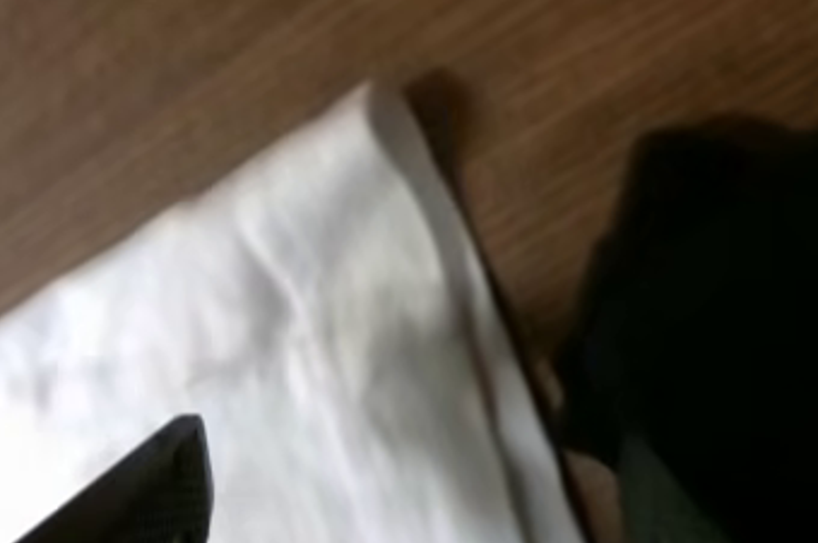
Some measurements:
Left or right: which way must the jaws travel to line up with the white cloth located at (285, 315)?
Answer: Left.
Forward distance along the tool axis, fingertips to the white cloth located at (285, 315)? No need to be exact.
Answer: 3cm.
